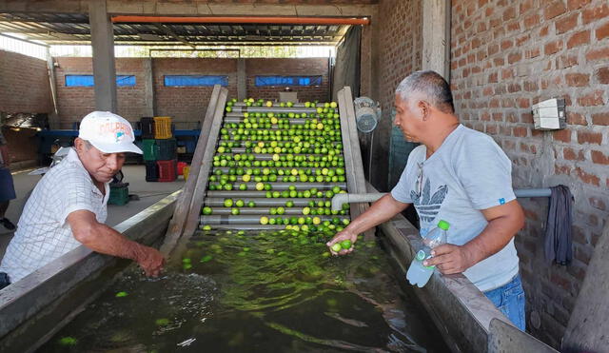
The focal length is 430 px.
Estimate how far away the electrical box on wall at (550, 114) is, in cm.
276.2
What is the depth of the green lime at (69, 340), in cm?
223.8
